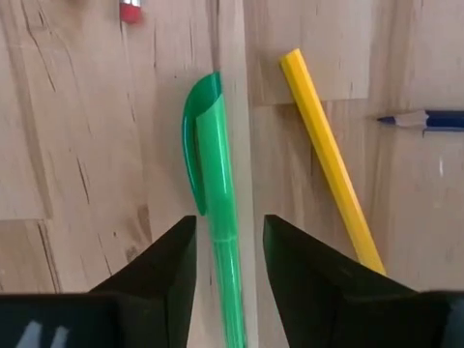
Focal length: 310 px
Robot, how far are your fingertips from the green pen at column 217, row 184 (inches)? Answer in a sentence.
Distance from the claw tips to the green pen at column 217, row 184 is estimated at 0.7 inches.
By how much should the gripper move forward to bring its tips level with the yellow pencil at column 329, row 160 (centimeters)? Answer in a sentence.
To be level with the yellow pencil at column 329, row 160, the gripper must still advance 1.5 centimeters.
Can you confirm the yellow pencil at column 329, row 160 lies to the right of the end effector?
yes
